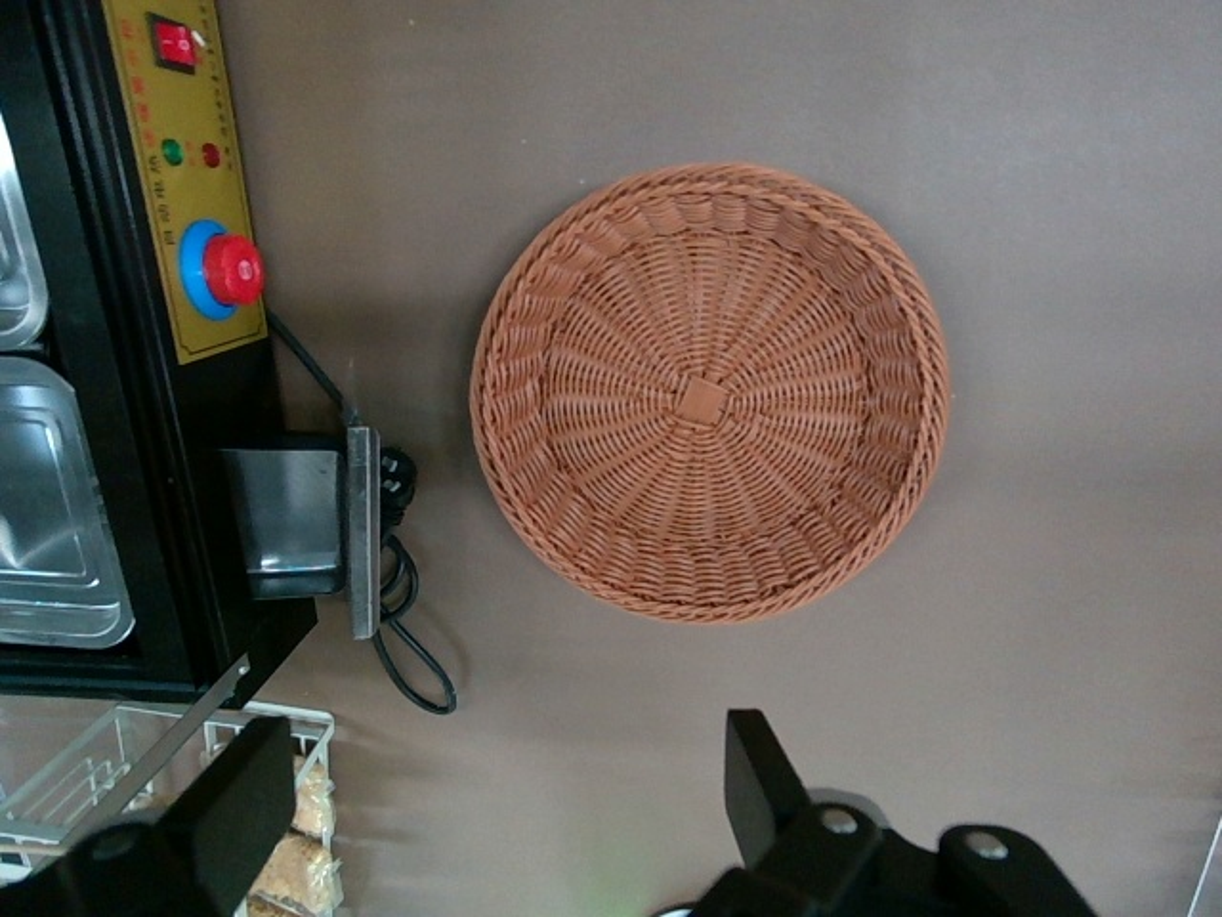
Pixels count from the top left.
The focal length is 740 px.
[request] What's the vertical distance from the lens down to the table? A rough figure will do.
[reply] 50 cm.
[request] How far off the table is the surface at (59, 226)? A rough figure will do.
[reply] 13 cm.
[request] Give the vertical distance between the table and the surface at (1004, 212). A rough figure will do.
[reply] 0 cm.
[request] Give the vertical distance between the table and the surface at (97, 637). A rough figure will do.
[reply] 13 cm.
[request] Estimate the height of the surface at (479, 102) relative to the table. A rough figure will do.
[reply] 0 cm.
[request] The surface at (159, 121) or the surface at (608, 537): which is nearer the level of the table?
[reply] The surface at (608, 537).
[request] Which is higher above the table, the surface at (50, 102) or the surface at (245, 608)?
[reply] The surface at (50, 102).
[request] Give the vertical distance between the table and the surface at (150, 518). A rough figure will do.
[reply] 14 cm.
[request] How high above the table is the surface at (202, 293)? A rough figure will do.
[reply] 9 cm.
